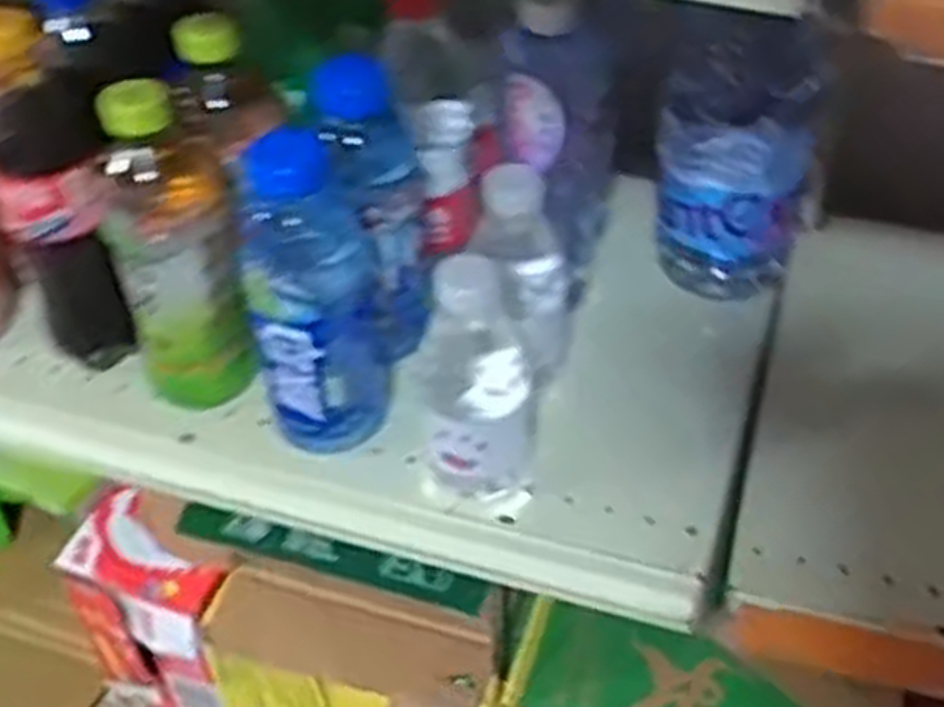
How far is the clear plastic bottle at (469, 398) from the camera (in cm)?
65.1
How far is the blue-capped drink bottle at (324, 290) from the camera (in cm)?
65.8
